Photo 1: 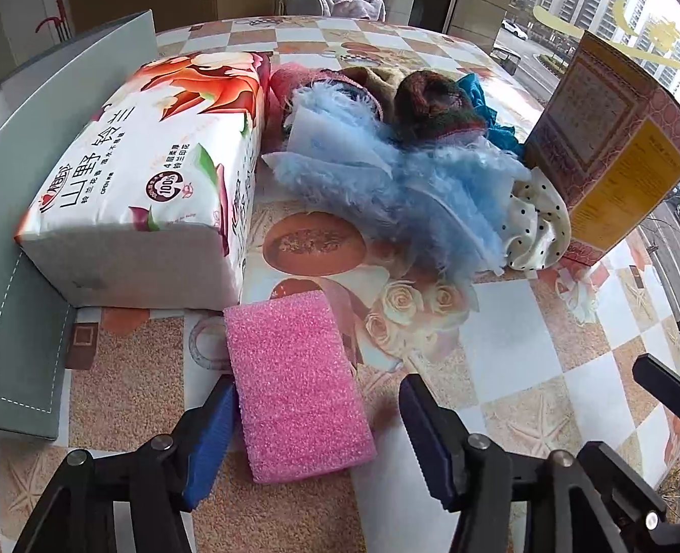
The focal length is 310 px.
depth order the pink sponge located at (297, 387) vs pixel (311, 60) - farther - pixel (311, 60)
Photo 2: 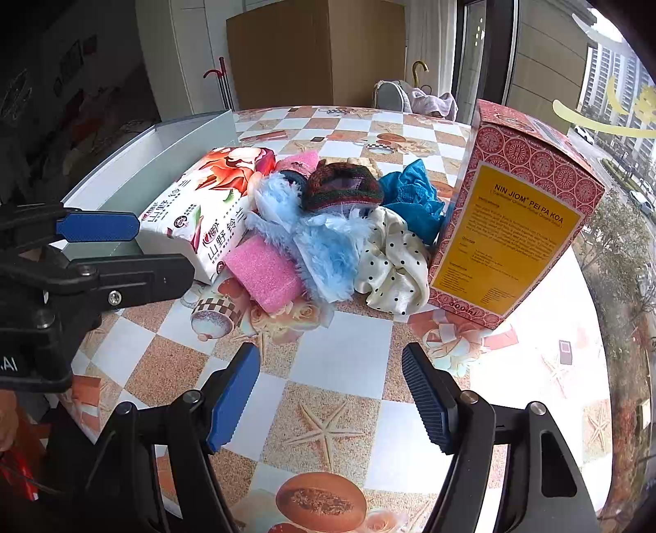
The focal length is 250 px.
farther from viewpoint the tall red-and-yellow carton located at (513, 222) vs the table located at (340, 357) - the table
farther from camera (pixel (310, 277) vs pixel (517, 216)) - pixel (310, 277)
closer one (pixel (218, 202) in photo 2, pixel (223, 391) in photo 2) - pixel (223, 391) in photo 2
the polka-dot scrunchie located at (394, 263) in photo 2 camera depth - 17.2 centimeters
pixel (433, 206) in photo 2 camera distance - 22.6 centimeters
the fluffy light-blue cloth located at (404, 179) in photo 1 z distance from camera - 14.0 centimeters
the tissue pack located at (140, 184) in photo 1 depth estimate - 8.3 centimeters
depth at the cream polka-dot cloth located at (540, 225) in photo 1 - 14.9 centimeters
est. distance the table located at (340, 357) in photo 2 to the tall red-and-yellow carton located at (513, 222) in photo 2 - 14.4 centimeters
